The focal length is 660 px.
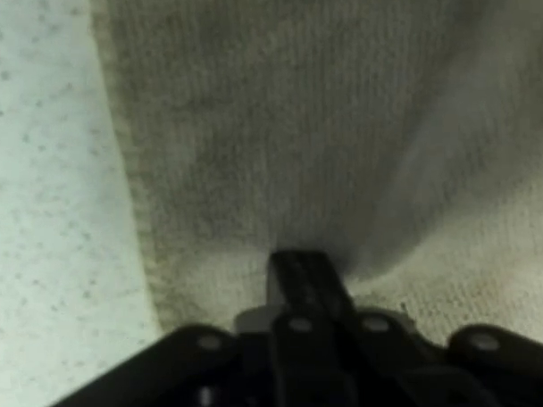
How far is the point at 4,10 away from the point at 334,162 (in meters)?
0.079

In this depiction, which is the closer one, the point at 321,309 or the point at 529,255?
the point at 321,309

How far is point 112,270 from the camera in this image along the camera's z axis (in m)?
0.153

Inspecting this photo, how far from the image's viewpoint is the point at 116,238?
14.9 centimetres

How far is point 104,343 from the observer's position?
0.538 feet

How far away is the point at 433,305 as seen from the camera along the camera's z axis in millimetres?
181

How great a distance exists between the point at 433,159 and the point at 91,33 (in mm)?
85

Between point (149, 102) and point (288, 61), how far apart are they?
0.102 feet

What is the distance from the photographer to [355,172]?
15.9 centimetres

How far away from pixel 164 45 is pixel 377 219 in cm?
6.8

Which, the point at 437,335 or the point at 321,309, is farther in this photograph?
the point at 437,335

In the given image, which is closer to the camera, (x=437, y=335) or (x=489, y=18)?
(x=489, y=18)

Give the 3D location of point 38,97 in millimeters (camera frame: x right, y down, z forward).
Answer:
(-47, -22, 128)

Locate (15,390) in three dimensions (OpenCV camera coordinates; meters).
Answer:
(-0.067, 0.049, 0.164)

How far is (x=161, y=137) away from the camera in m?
0.141

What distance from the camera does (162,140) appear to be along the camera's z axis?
0.141 m

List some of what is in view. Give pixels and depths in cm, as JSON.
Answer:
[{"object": "towel", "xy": [244, 86], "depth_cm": 14.2}, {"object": "counter", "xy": [4, 156], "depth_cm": 13.1}]

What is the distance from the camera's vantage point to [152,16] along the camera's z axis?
12.8cm
